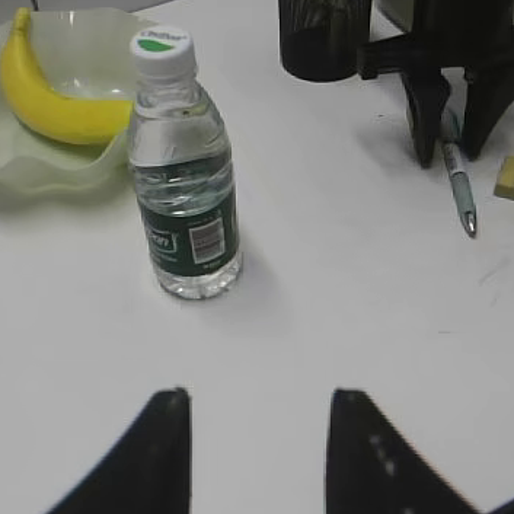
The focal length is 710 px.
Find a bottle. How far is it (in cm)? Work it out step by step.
Position in the image: (176, 137)
Edge pixels: (132, 167), (230, 157)
Span in pixels = √((230 - 132)² + (167 - 157)²) = 99 px
Real span ≈ 5.4 cm
Distance = focal length · real span / span in pixels = 710 · 5.4 / 99 = 38.7 cm
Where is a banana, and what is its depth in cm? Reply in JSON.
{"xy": [73, 121], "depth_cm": 53.6}
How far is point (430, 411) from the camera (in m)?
0.390
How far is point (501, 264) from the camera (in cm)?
45.7
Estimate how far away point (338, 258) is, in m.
0.471
